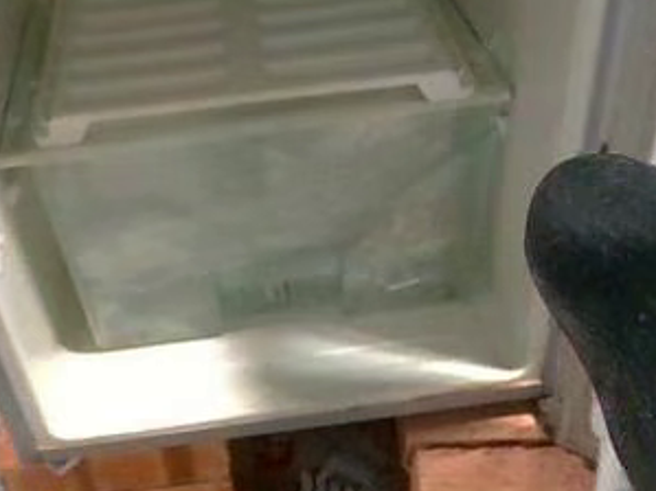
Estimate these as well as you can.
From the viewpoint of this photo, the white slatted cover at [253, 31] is 69.4 cm away.
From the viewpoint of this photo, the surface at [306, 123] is 64.5 cm away.
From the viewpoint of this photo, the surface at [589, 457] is 76.1 cm away.
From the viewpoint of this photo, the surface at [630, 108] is 52.1 cm away.
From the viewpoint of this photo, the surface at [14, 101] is 66.1 cm away.
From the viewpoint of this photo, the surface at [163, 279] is 74.2 cm away.
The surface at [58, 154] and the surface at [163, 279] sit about 16.2 cm from each other.
